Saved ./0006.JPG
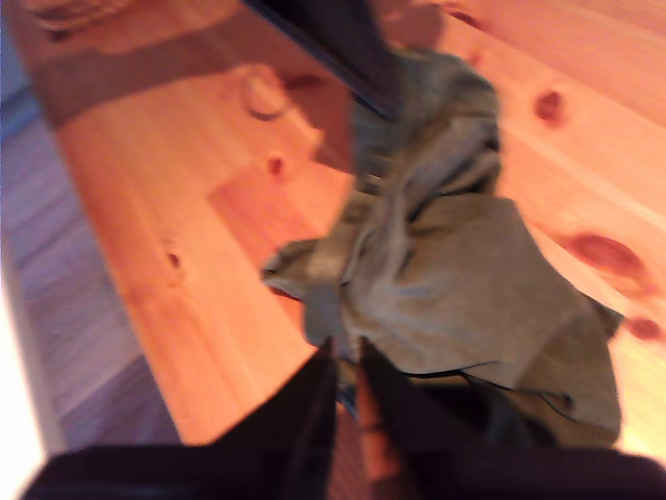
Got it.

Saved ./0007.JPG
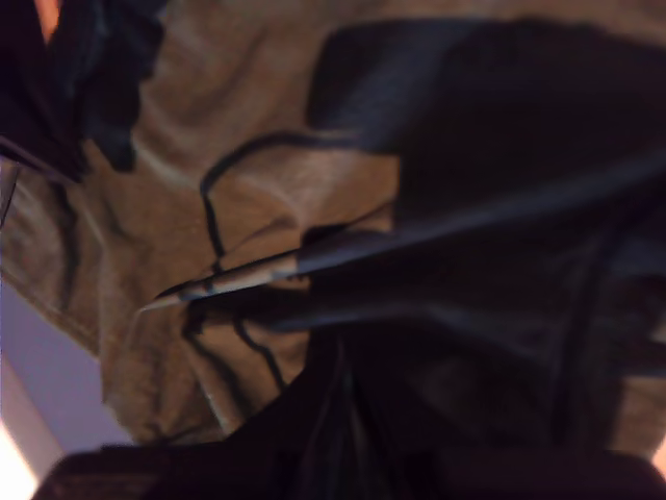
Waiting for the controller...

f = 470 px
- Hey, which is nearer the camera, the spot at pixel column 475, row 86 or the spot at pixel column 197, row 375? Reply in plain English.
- Of the spot at pixel column 475, row 86 and the spot at pixel column 197, row 375, the one in front from the camera's view is the spot at pixel column 475, row 86.
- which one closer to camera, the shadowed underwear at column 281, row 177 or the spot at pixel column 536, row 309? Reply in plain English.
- Of the shadowed underwear at column 281, row 177 and the spot at pixel column 536, row 309, the one in front from the camera's view is the spot at pixel column 536, row 309.
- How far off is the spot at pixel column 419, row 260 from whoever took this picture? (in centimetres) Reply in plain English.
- The distance from the camera to the spot at pixel column 419, row 260 is 17.1 cm.
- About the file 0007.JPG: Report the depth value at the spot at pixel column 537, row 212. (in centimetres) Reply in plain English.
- Seen from the camera, the spot at pixel column 537, row 212 lies at a depth of 15.0 cm.
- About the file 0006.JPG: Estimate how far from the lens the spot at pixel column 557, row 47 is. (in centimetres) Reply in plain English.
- The distance between the lens and the spot at pixel column 557, row 47 is 32.6 cm.
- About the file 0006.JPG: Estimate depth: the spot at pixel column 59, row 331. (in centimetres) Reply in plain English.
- Relative to the camera, the spot at pixel column 59, row 331 sits at a depth of 136.2 cm.
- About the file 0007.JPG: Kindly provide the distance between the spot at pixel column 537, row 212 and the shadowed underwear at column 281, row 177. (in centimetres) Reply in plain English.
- The spot at pixel column 537, row 212 and the shadowed underwear at column 281, row 177 are 9.1 cm apart.
